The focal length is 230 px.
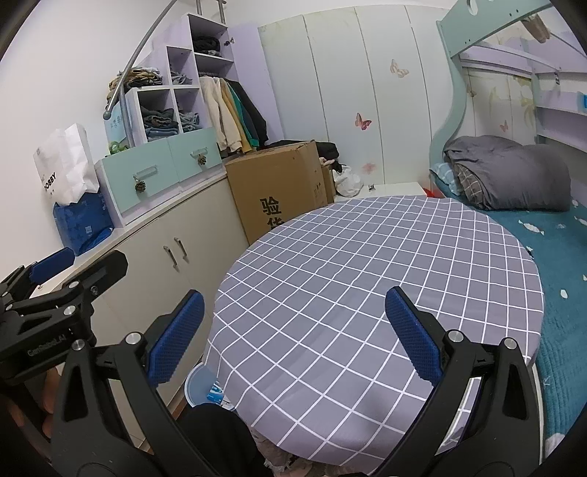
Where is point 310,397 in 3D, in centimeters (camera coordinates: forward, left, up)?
(18.1, -1.7, -17.5)

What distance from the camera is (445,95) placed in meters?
1.248

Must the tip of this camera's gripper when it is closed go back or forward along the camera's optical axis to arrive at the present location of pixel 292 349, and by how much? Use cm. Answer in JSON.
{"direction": "forward", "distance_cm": 11.5}

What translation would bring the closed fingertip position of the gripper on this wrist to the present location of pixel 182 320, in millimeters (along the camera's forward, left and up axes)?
(-46, 50, -4)

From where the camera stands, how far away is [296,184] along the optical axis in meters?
1.166

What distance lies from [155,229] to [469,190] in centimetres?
152.0

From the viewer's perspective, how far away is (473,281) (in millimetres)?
248

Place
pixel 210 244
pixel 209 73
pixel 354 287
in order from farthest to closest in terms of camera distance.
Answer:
pixel 209 73 > pixel 210 244 > pixel 354 287

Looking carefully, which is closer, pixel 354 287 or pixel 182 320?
pixel 182 320

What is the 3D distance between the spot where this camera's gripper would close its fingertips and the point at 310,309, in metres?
0.189

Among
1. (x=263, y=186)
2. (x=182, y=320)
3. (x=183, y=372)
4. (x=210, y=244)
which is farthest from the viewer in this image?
(x=263, y=186)

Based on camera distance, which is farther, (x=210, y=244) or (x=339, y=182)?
(x=339, y=182)

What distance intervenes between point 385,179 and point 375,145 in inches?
11.47

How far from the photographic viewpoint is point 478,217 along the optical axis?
39.0cm

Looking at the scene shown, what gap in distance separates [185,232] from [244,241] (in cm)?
48.5

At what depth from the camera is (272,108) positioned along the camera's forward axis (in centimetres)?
160.9

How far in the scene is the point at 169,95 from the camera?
908mm

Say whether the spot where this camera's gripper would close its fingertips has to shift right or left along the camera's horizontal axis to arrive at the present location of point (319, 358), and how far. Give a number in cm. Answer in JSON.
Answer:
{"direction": "right", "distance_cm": 2.8}

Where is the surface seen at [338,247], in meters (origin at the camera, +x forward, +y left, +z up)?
(0.430, -0.085, -0.041)

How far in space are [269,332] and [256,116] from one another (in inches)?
59.12

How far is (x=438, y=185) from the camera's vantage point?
1348 millimetres

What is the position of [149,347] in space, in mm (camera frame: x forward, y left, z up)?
(62, 53, -45)

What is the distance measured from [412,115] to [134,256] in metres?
1.910

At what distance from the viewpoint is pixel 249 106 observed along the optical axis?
142.3 cm

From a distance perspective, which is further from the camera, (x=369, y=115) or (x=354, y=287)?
(x=369, y=115)

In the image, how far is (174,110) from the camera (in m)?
0.939

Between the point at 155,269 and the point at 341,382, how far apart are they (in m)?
0.771
